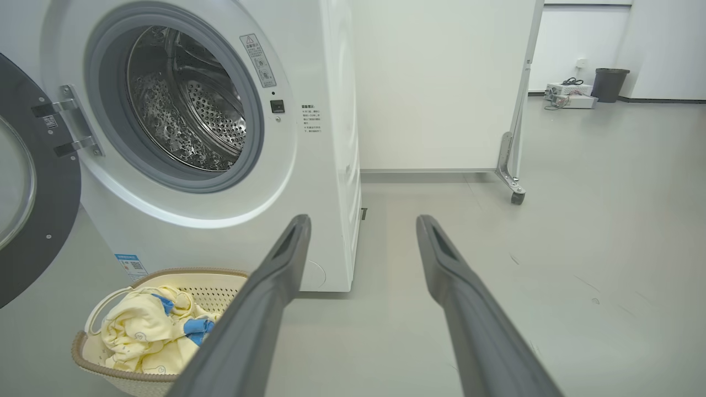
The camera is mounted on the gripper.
the spot at pixel <316, 72> distance from viewpoint (mm): 407
lens-to-spot at pixel <587, 279> distance (mm): 681
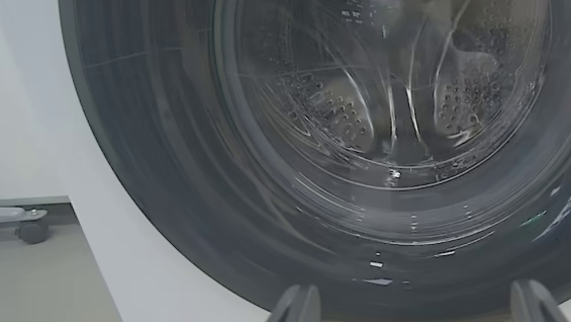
the spot at pixel <529, 147> distance from viewpoint (mm): 423
lens-to-spot at pixel <407, 317> distance (mm): 426
